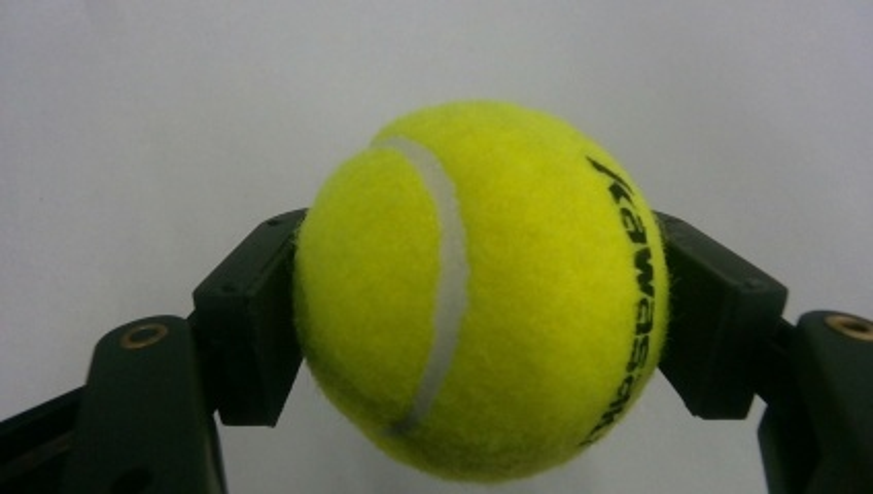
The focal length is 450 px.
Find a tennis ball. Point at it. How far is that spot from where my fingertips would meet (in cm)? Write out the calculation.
Where the fingertips would meet: at (471, 272), depth: about 11.2 cm
Tennis ball: at (480, 270), depth: about 6.4 cm
Forward = object depth - fingertip depth = 6.4 - 11.2 = -4.8 cm
Right of the fingertips: about -0.2 cm
Down from the fingertips: about -0.3 cm
Straight-line distance = sqrt(forward^2 + right^2 + down^2) = sqrt((-4.8)^2 + (-0.2)^2 + (-0.3)^2) = 4.8 cm
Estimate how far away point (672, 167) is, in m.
0.181
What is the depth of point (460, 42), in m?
0.195
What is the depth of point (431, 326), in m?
0.066
